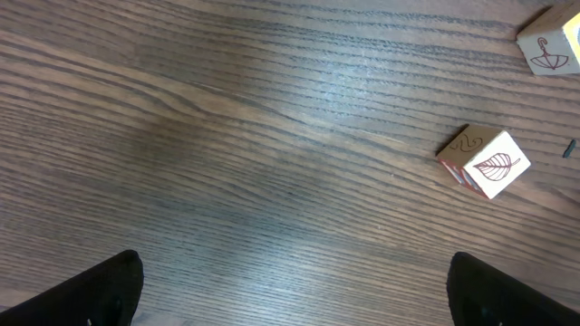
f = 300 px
- Suppose a robot must pull the umbrella block @ column 548, row 50, not push it, so it ends up further off-centre in the image. Which side of the umbrella block @ column 548, row 50 should the gripper hold, right or left?
- Right
- A hand reaching in from which edge of the photo is more likely to knock the umbrella block @ column 548, row 50, left or right?
- Right
